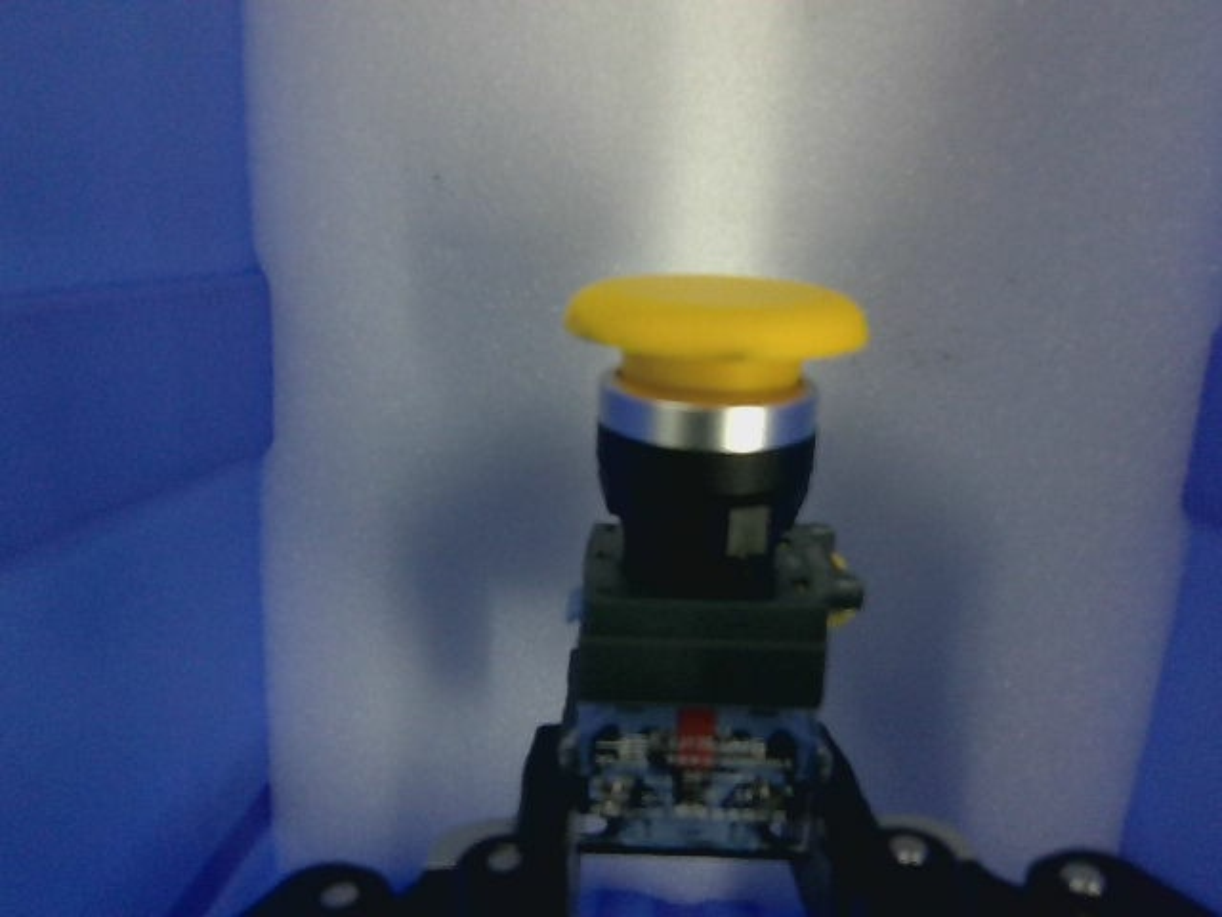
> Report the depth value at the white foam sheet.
about 6.1 inches
